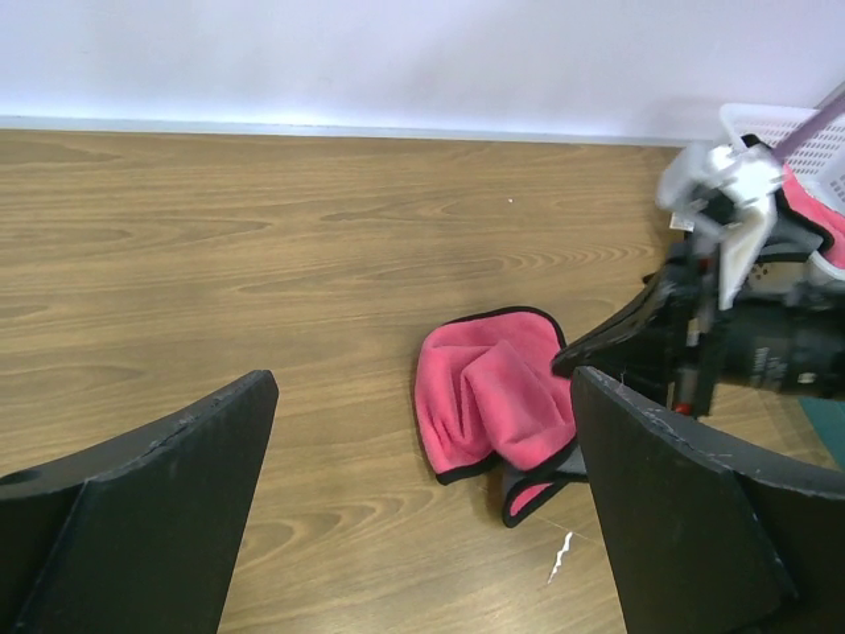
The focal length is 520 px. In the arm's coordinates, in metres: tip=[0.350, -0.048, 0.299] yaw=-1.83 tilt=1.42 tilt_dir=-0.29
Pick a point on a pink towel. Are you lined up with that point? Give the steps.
Pink towel: at (491, 402)
Spot straight below the gripper: (332, 523)
Error right in the image ≈ 0.117 m
Error up in the image ≈ 0.090 m
Image right, in the arm's axes = (cos(yaw), sin(yaw)) = (cos(-1.83), sin(-1.83)) = (-0.256, -0.967)
Image up, in the arm's axes = (-sin(yaw), cos(yaw)) = (0.967, -0.256)
Move = error right × image right + error up × image up = 0.117 × (-0.256, -0.967) + 0.090 × (0.967, -0.256) = (0.057, -0.136) m
Target = tip + move = (0.350, -0.048) + (0.057, -0.136) = (0.407, -0.184) m
Distance to move = √(0.057² + (-0.136)²) = 0.147 m
Lined up (within 0.02 m)? 0.147 ≥ 0.02, so no
